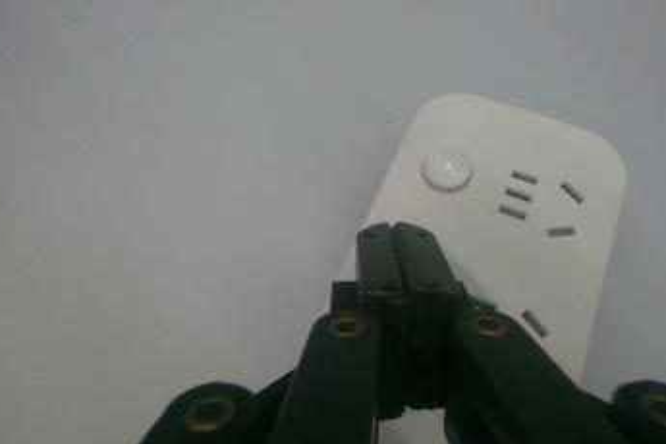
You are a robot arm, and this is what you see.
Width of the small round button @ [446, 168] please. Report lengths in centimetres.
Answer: 1.4
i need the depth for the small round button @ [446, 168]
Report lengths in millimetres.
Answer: 127
